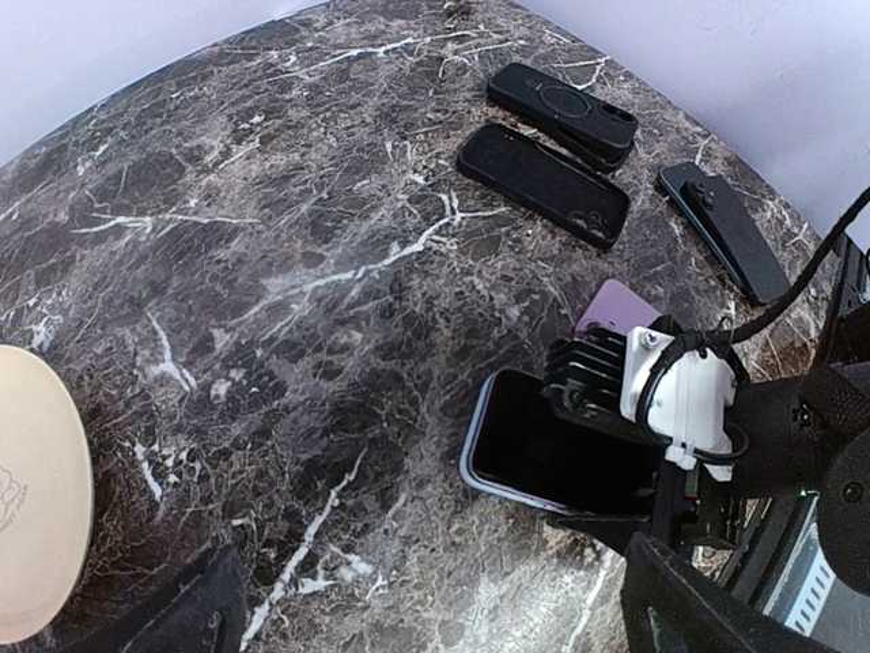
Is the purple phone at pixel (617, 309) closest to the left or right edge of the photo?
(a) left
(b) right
b

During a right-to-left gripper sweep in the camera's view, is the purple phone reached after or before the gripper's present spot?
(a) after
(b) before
b

